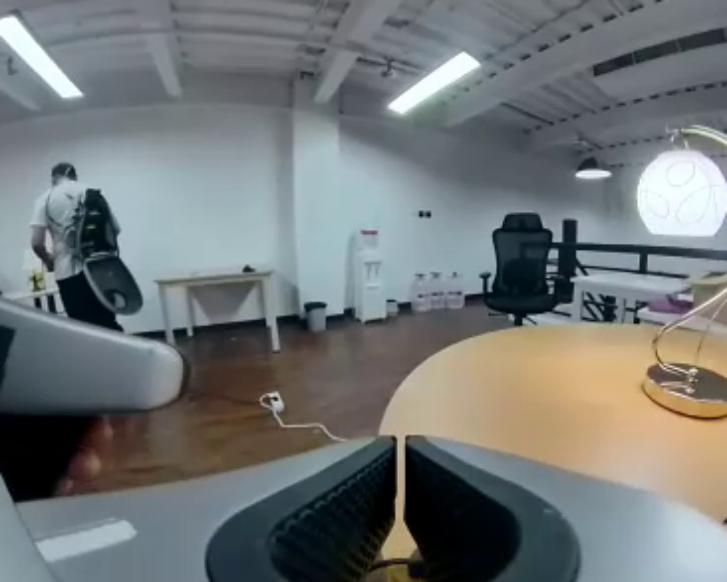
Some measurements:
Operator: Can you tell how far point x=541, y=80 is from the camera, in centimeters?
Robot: About 233.2 cm from the camera.
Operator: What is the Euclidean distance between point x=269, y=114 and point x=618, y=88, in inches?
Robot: About 150.6 in, straight-line.
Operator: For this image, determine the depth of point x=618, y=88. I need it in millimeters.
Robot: 2036 mm or so.
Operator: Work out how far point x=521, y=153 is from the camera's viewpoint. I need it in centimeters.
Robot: Maybe 442.0 cm.
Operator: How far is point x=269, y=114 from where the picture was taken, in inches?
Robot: Its depth is about 124.9 in.
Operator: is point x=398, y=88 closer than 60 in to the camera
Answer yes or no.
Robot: no
